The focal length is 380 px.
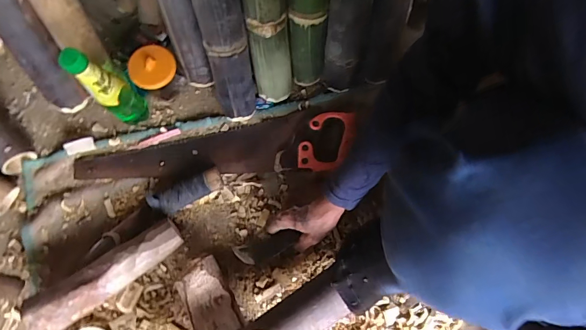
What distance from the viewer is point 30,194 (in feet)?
2.18

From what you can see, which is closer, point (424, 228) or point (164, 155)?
point (424, 228)

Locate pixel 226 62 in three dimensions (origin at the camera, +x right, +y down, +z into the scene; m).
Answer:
(-0.102, -0.158, 0.581)

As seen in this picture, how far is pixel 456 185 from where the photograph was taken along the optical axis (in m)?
0.17

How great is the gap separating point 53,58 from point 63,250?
0.32 m

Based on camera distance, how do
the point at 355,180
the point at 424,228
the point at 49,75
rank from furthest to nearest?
the point at 49,75
the point at 355,180
the point at 424,228

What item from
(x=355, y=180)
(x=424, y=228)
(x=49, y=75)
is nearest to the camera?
(x=424, y=228)

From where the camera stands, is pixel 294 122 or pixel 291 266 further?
pixel 294 122

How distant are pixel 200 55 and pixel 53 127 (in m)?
0.31

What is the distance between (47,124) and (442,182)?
0.74m

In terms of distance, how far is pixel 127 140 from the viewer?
0.69 meters

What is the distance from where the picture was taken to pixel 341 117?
690mm

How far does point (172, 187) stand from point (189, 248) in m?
0.11

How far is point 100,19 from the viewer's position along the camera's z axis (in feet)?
2.40

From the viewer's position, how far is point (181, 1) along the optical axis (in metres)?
0.58

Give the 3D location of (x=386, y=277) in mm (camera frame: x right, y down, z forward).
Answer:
(133, 159, 533)

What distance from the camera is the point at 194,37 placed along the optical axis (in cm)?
62.9

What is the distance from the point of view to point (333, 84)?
703mm

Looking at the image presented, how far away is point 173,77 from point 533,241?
60.2 cm

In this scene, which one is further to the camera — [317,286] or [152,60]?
[152,60]

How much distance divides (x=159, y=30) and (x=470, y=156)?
0.70 m

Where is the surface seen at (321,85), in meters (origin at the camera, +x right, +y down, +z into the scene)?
(0.054, -0.151, 0.713)

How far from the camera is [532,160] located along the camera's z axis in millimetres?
162
